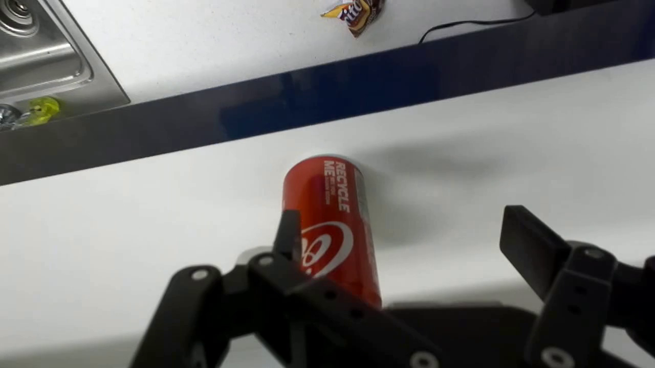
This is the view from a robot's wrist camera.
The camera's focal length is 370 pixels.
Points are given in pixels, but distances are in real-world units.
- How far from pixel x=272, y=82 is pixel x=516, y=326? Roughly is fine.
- 23 centimeters
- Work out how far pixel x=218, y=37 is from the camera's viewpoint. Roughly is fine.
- 84 centimeters
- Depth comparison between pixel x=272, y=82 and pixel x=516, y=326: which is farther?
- Pixel x=272, y=82
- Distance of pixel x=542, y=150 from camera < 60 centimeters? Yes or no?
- Yes
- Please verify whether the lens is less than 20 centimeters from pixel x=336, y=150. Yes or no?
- No
